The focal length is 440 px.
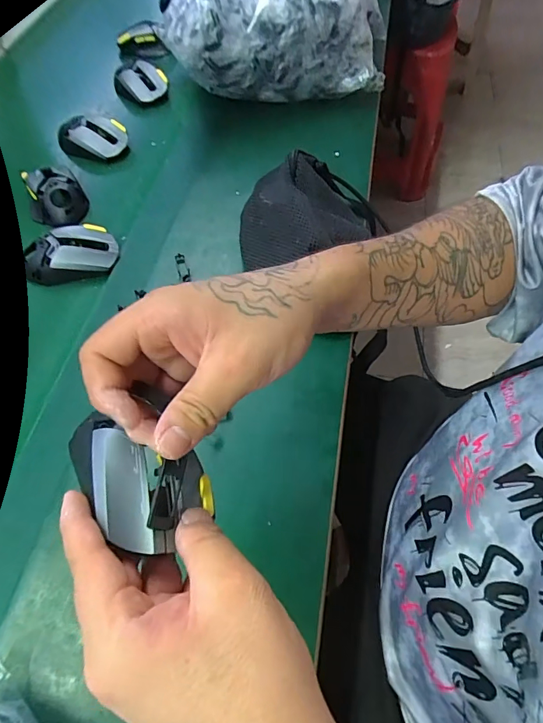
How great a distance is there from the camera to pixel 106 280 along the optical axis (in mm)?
531

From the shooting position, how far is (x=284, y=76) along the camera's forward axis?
0.631 meters

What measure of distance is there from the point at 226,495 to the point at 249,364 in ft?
0.705

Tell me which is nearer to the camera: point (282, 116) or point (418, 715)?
point (418, 715)

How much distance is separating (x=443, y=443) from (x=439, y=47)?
4.605 feet

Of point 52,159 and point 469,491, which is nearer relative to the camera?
point 469,491

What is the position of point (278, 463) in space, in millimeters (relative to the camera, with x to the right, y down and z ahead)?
(6, 97, 415)

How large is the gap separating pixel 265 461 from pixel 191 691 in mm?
254

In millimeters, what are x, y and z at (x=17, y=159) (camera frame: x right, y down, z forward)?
(-513, -407, 878)

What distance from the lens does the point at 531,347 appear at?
0.951ft

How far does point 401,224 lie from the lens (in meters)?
1.695

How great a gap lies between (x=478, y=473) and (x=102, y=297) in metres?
0.436

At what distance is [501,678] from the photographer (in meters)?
0.256

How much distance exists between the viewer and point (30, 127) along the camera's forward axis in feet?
2.657

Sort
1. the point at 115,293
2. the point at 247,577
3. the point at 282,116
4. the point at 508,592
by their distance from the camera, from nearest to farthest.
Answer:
the point at 247,577 < the point at 508,592 < the point at 115,293 < the point at 282,116

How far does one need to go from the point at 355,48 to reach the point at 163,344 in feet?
2.115

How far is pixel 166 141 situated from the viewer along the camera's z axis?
0.656 meters

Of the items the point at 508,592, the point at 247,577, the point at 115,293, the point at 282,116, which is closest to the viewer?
the point at 247,577

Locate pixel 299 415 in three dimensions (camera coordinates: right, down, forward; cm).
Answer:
(2.8, 5.5, 44.4)

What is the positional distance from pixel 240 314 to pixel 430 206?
67.45 inches

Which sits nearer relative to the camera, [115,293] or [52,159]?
[115,293]

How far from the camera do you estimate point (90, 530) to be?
20.7 centimetres

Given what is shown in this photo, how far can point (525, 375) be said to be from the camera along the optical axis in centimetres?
28.2
